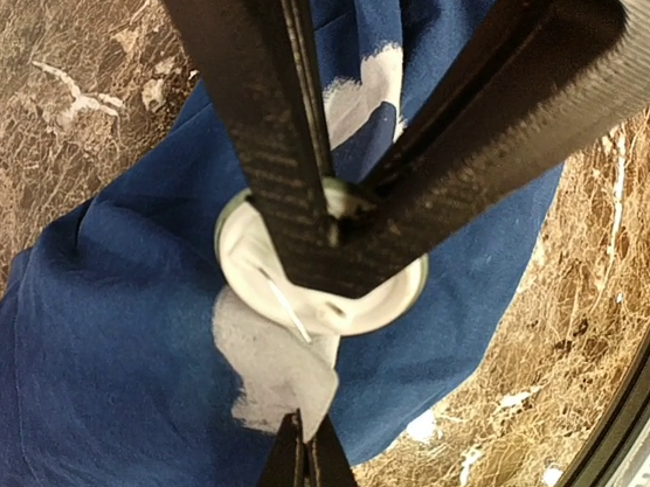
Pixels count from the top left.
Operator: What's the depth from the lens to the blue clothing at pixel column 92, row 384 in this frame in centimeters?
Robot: 11 cm
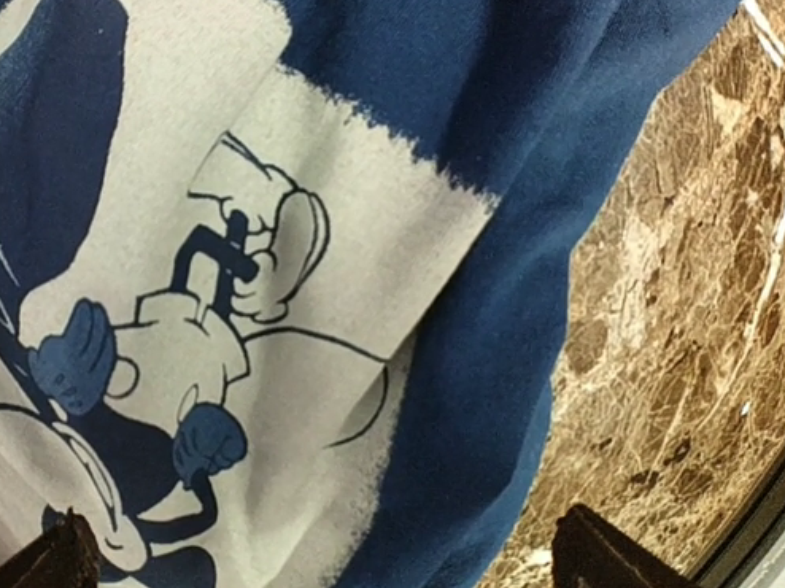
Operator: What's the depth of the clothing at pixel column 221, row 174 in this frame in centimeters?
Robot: 10 cm
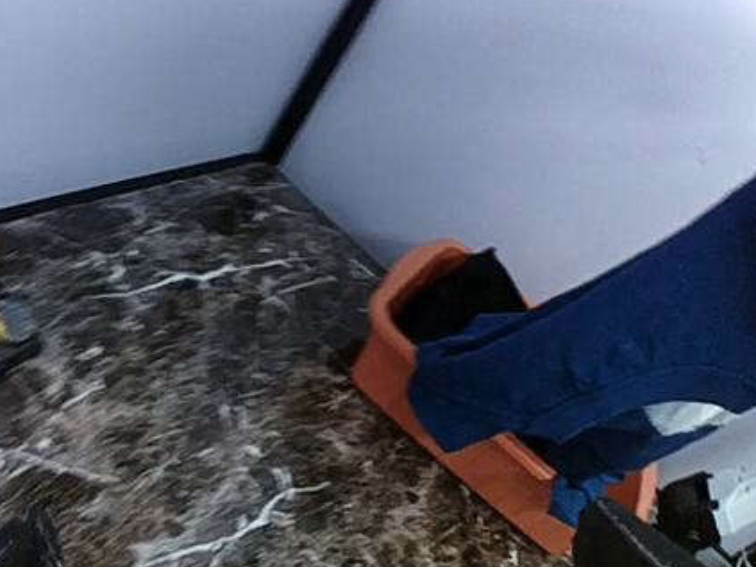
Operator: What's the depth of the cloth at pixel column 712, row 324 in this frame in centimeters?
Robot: 31 cm
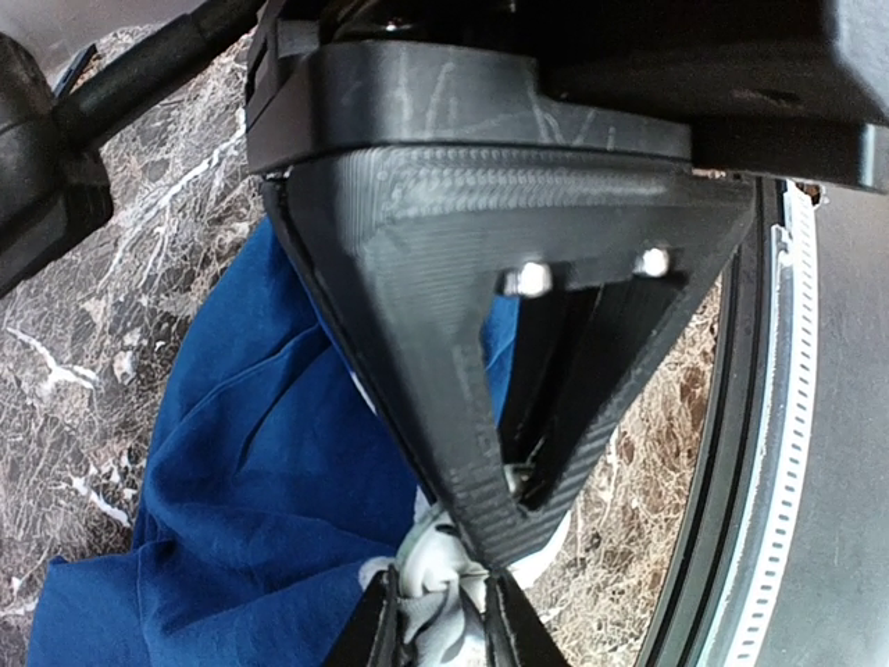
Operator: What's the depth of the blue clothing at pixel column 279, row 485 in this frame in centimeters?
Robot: 19 cm
